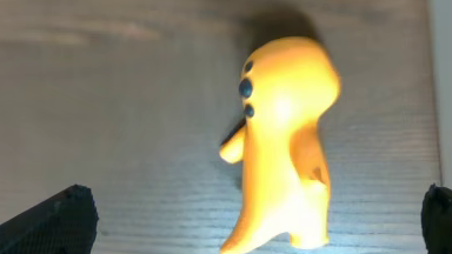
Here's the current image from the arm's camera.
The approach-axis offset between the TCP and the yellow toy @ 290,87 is 143 mm.
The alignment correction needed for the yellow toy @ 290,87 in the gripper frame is 23 mm right and 43 mm down.
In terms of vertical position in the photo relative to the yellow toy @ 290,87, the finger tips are further down.
